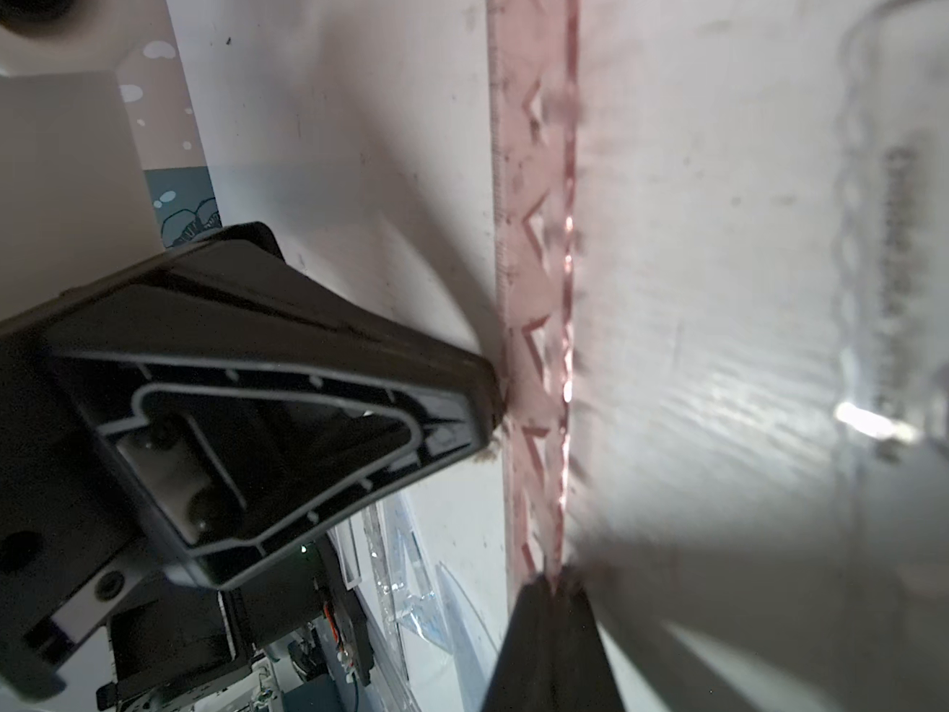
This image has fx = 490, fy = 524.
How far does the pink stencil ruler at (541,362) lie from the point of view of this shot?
around 3.5 inches
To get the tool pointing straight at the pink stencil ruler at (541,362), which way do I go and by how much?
0.0 inches to the left, 1.7 inches up
